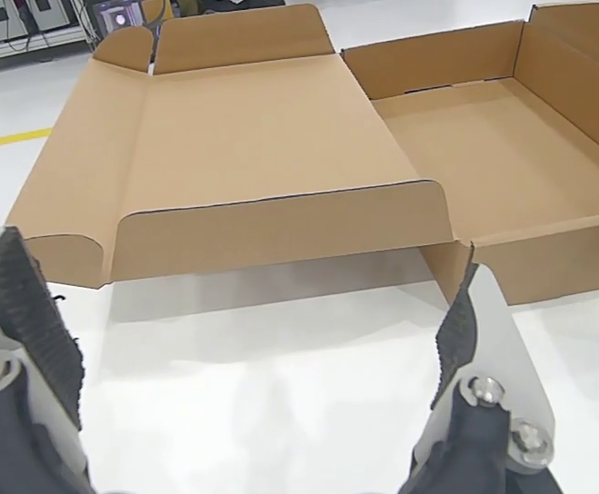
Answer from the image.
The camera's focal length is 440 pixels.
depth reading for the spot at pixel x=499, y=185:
16.0 inches.
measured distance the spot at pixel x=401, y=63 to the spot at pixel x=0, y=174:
74.4 inches.
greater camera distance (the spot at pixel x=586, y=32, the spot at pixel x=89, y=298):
The spot at pixel x=586, y=32.
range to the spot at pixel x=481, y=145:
17.7 inches.
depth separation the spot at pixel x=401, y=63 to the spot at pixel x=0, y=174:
47.8 inches.
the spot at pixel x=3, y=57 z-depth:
113.7 inches.
